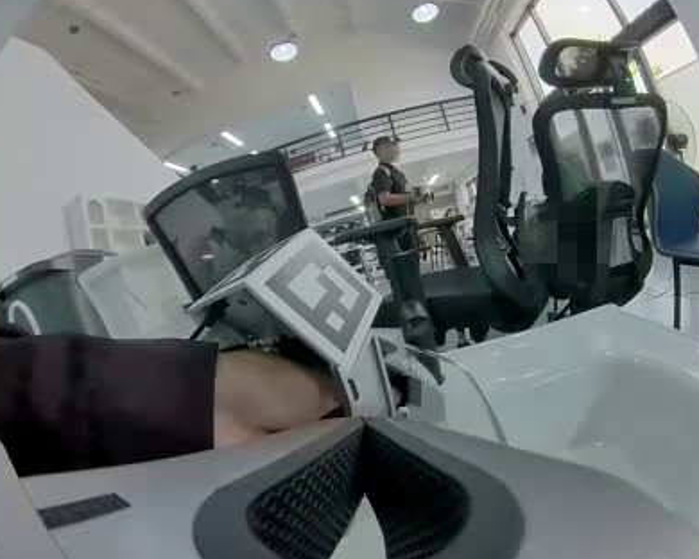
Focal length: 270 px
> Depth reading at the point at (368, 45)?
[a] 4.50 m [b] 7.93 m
a
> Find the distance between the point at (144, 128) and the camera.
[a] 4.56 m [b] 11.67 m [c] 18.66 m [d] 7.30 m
a
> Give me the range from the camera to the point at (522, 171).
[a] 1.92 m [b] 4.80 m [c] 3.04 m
b
